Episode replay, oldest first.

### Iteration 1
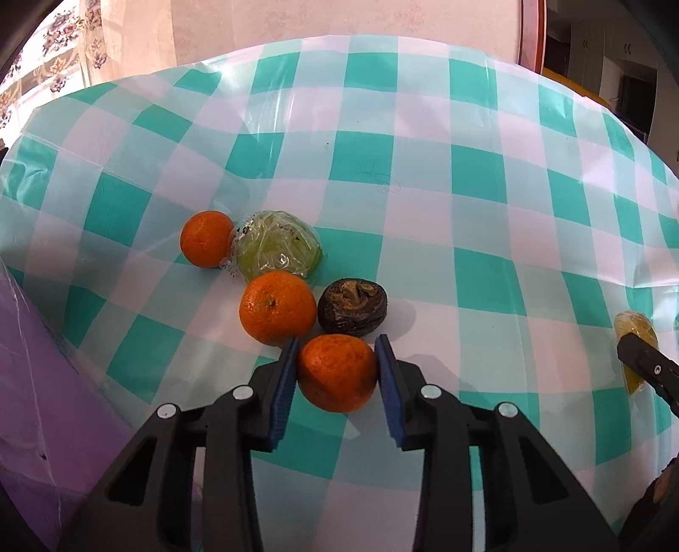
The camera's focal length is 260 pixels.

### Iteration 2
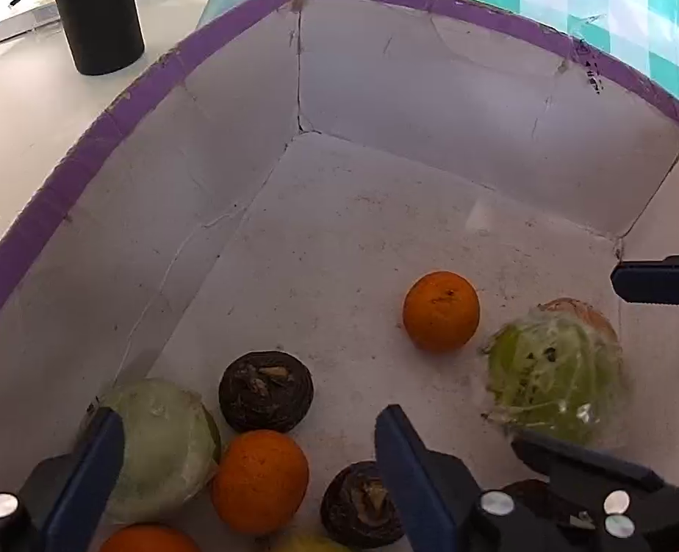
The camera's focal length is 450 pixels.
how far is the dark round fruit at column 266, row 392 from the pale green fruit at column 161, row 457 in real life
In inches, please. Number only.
2.0
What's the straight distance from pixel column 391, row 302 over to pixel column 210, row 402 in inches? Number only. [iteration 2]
4.2
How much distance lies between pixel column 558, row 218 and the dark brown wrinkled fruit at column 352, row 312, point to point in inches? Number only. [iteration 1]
9.1
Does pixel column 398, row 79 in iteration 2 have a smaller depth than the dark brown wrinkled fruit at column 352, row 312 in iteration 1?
No
